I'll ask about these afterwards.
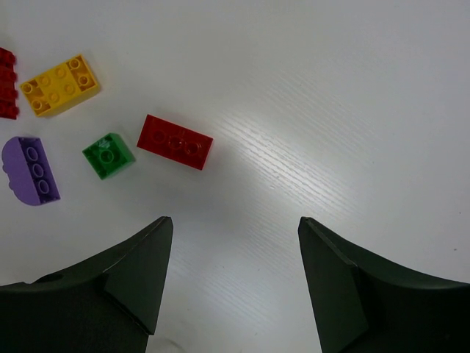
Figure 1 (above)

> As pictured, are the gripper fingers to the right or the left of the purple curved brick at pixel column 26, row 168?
right
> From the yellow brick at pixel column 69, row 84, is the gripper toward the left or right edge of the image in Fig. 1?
right
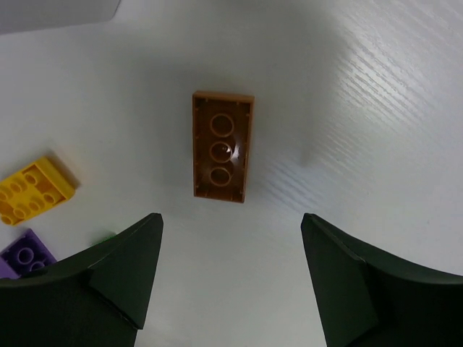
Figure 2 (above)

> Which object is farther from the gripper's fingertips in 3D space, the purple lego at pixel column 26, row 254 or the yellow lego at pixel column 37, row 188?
the purple lego
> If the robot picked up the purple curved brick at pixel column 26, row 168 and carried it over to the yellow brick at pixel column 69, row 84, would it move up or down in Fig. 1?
up
